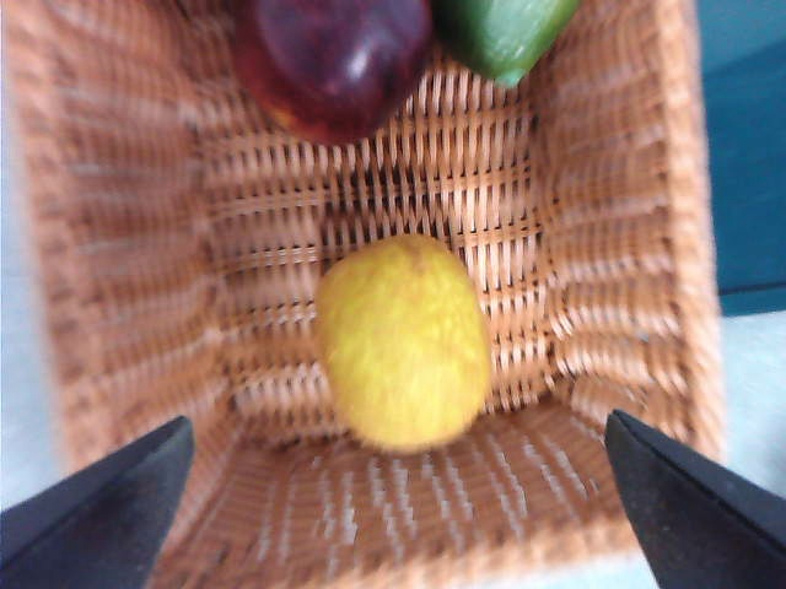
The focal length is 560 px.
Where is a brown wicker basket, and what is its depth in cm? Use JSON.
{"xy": [189, 223], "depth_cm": 20.3}
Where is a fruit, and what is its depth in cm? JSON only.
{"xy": [402, 336], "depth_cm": 17.5}
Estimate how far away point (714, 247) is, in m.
0.242
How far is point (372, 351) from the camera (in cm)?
17.6
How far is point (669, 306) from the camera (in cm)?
17.5
